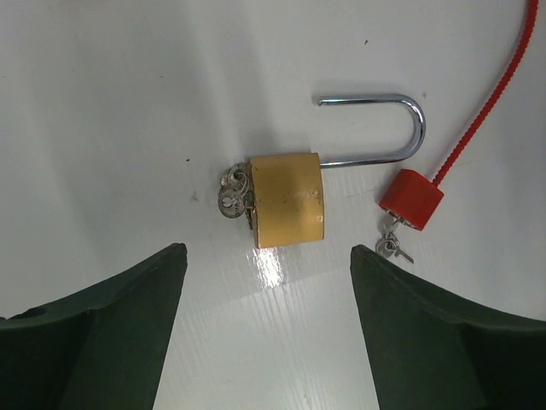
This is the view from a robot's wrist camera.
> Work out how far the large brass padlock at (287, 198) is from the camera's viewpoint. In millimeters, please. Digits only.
206
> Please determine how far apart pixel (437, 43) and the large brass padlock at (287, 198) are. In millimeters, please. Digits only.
151
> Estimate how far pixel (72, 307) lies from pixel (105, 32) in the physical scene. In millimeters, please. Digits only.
174
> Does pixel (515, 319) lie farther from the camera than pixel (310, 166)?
no
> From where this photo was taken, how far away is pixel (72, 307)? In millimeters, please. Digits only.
79
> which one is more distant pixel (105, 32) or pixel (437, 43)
pixel (437, 43)
